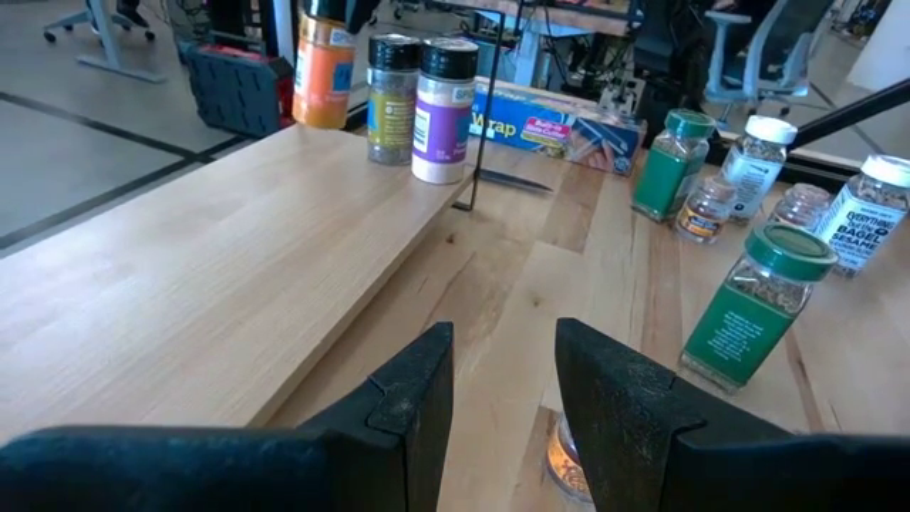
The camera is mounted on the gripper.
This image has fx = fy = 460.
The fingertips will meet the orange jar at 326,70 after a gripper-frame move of 12.0 centimetres left, 7.4 centimetres up and 31.1 centimetres forward.
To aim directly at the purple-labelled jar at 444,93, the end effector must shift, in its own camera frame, up.
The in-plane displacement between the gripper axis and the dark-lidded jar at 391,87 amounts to 6.7 centimetres left and 6.0 centimetres up.
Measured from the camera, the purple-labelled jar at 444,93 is 36.1 centimetres away.
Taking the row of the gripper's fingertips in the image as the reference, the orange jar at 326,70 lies above it.
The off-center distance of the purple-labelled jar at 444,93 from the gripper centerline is 2.2 centimetres left.
